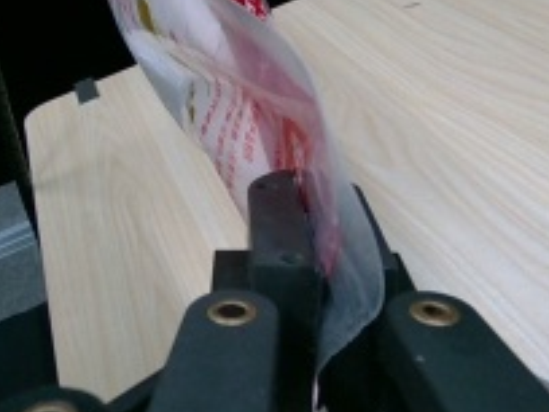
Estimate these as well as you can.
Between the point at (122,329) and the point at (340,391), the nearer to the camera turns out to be the point at (340,391).
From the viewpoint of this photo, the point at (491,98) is 418 millimeters away.
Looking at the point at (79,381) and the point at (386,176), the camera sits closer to the point at (79,381).
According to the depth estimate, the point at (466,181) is 363 millimeters from the camera.
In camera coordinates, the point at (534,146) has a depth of 372 millimeters.
